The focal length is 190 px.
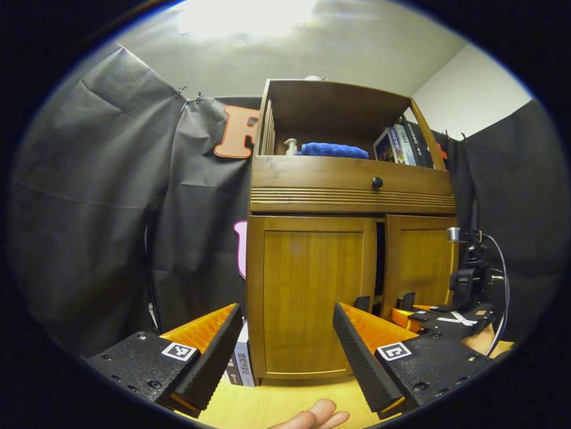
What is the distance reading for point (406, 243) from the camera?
0.353 metres

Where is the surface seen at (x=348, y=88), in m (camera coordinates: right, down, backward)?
(0.228, -0.523, -0.521)

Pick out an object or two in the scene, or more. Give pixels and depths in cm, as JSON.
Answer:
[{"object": "small bottle", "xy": [291, 146], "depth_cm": 62.7}, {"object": "blue cloth", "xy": [331, 150], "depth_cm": 43.0}]

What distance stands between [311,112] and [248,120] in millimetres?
305

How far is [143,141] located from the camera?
497 mm

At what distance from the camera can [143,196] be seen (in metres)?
0.496

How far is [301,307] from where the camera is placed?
1.129 ft

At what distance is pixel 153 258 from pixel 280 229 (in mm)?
489

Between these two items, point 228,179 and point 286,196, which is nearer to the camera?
point 286,196

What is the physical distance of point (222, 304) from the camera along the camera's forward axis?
676 millimetres

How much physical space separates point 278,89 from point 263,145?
30.3 cm

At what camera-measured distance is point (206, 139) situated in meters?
0.748

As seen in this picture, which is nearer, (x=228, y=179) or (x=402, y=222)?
(x=402, y=222)

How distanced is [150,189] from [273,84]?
23.62 inches

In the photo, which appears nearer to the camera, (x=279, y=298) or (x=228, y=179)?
(x=279, y=298)

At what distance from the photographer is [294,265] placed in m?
0.358

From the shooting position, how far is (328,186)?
386 millimetres

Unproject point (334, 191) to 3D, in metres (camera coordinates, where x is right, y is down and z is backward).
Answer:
(0.102, -0.054, -0.383)
